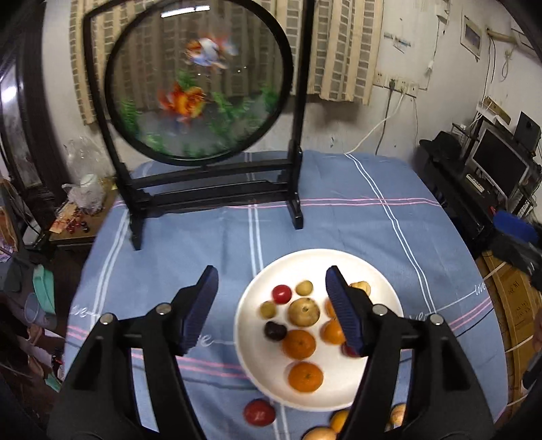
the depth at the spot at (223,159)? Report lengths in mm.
~349 mm
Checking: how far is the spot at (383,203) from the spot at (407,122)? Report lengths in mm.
~909 mm
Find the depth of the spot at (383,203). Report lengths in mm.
~447 mm
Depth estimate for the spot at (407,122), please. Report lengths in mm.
~953 mm
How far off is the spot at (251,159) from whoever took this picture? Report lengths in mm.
~553 mm
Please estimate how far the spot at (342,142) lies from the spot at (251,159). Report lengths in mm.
~737 mm
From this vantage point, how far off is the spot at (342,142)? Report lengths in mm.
~1071 mm
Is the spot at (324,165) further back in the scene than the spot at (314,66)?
nope
